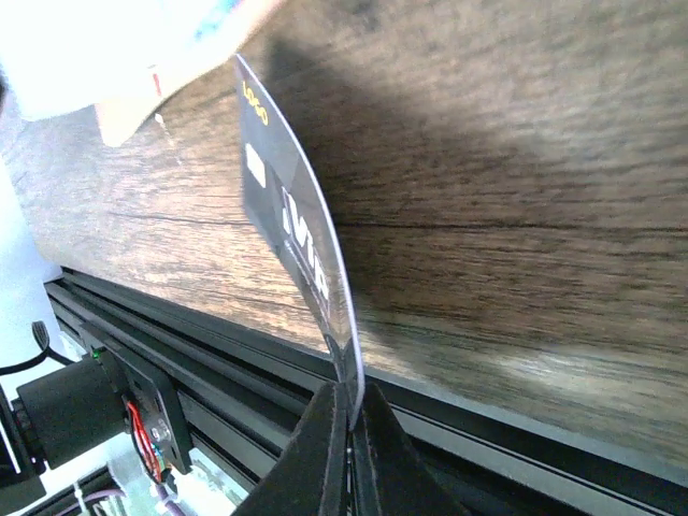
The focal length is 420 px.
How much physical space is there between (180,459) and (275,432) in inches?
5.10

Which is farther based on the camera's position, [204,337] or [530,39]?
[204,337]

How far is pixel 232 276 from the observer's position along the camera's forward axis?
6.31 inches

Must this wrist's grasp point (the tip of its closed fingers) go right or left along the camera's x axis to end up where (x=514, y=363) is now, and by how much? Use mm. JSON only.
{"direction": "right", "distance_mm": 34}

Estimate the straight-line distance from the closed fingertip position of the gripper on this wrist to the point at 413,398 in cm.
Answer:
2.9

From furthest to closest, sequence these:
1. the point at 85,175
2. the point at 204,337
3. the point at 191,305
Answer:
the point at 85,175
the point at 204,337
the point at 191,305

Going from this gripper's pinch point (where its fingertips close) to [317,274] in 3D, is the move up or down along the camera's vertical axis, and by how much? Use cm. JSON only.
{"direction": "up", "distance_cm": 3.1}

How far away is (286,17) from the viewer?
3.96 inches

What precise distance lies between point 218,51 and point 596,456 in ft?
0.45

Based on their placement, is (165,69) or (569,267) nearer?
(569,267)

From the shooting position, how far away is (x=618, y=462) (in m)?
0.08

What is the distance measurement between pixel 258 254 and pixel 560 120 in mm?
101

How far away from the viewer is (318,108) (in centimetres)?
10.2

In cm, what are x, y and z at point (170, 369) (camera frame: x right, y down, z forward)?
(-10.2, 6.6, 24.7)

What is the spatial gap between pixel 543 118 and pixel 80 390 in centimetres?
32.8

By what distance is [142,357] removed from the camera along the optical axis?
0.925ft

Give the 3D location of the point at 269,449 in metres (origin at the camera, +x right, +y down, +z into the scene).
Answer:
(-0.032, 0.086, 0.186)

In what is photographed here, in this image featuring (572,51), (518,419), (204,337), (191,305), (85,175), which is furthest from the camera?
(85,175)

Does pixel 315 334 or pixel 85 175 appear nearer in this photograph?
pixel 315 334

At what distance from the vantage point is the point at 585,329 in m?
0.07

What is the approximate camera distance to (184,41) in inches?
4.54

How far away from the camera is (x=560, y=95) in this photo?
6.5 centimetres

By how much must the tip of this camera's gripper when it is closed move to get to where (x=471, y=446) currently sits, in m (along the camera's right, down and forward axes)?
(0.031, 0.014, 0.011)

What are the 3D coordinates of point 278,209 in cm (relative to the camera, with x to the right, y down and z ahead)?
(-1.5, -1.2, 9.9)

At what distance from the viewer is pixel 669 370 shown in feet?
0.22

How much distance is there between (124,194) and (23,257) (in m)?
0.41

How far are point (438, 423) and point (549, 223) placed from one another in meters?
0.07
